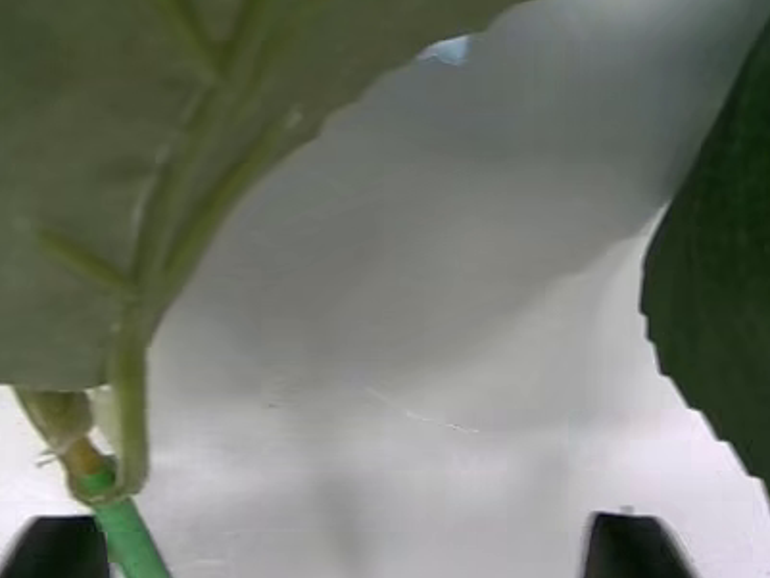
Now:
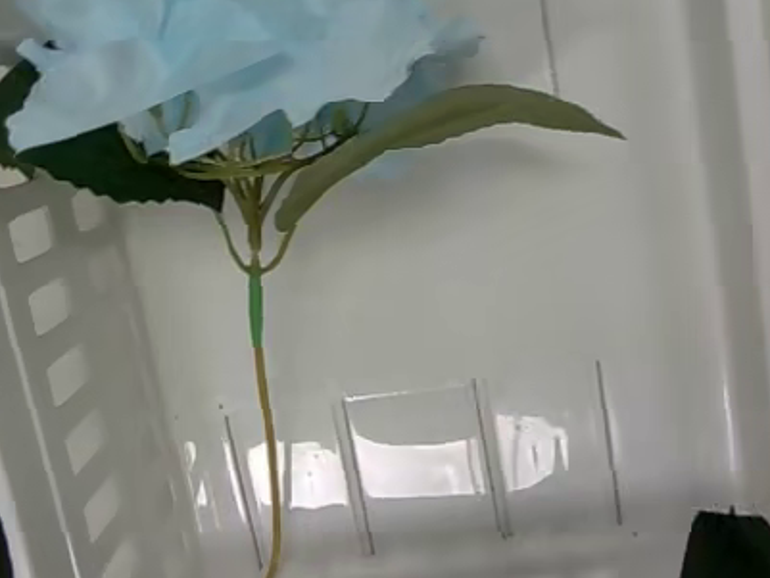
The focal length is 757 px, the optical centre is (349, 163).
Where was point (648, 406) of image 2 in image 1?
out of view
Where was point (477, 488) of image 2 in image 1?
out of view
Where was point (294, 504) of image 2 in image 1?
out of view
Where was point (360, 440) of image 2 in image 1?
out of view
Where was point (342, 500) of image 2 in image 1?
out of view
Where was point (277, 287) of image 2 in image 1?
out of view
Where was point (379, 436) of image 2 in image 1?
out of view
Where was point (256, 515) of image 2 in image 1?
out of view
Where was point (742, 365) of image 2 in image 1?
out of view
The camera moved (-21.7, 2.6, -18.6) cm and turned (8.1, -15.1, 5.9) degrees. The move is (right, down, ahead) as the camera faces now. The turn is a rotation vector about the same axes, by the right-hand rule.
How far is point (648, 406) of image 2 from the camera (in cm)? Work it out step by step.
In image 1: out of view, so can't triangulate
Depth: about 31.3 cm
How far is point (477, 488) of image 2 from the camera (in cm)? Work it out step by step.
In image 1: out of view, so can't triangulate
Depth: about 32.2 cm
